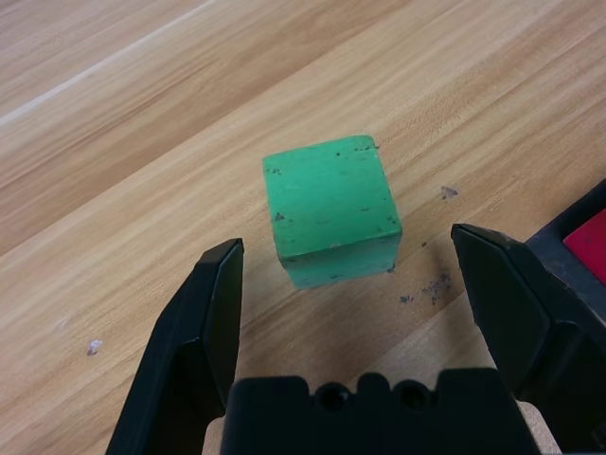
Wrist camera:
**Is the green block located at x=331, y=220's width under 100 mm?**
yes

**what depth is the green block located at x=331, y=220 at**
The depth is 11.9 cm.

